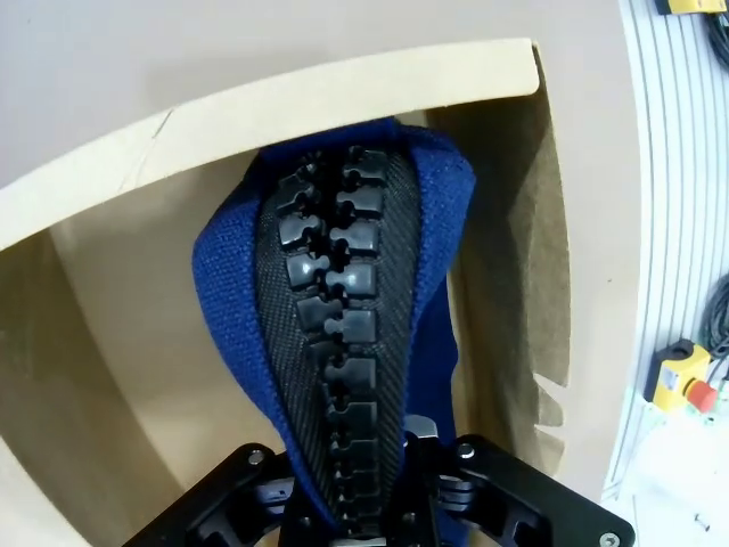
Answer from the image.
depth gap the spot at <622, 511> vs the spot at <358, 509>:
48.9 cm
farther item, the spot at <107, 353> vs the spot at <35, 203>:
The spot at <107, 353>
the spot at <399, 188> depth:
8.0 cm
distance from the spot at <35, 203> to the spot at <591, 50>:
24.1 cm
